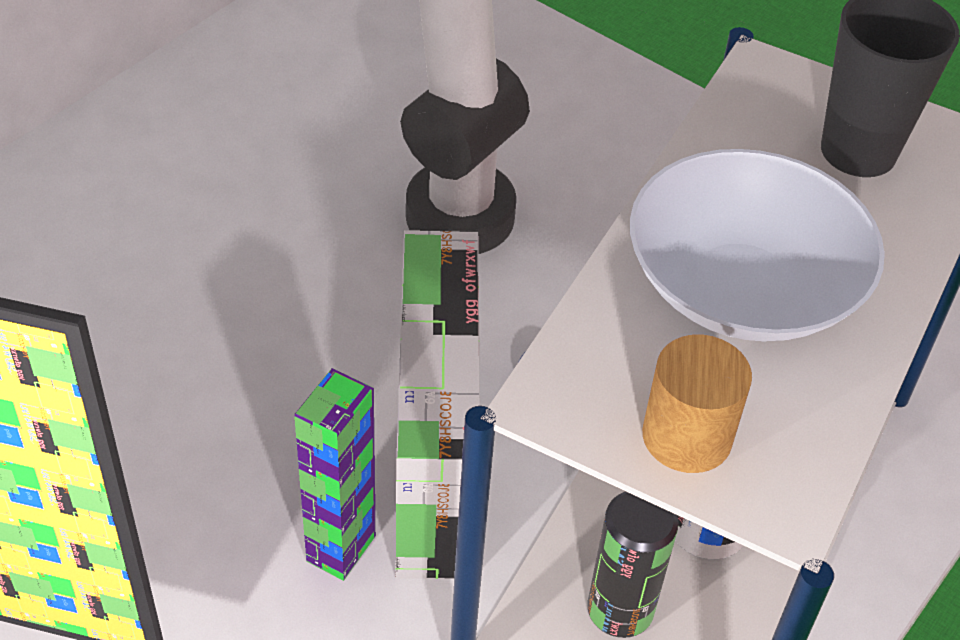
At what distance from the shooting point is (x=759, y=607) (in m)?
1.158

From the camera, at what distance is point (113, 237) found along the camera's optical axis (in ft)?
4.571

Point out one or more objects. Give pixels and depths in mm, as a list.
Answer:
- bowl (756,244): 974 mm
- can (630,565): 1051 mm

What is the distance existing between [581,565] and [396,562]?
0.493 feet

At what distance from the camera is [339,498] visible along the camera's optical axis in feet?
3.519

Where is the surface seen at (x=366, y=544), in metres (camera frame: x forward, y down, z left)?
(1.177, 0.181, 0.091)

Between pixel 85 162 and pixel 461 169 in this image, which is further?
pixel 85 162

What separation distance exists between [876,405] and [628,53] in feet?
2.617

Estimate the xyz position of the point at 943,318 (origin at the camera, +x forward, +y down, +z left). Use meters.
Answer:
(1.213, -0.001, -0.385)

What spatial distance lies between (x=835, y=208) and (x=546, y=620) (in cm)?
40.2

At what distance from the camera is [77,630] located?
3.301ft

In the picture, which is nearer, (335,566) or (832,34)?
(335,566)

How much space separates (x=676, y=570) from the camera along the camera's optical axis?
117.7 centimetres

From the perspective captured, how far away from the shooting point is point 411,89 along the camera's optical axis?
155.3 cm

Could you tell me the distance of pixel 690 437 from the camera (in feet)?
2.724

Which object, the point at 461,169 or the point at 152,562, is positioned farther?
the point at 461,169

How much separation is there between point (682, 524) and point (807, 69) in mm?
369

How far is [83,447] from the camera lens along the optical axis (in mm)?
825
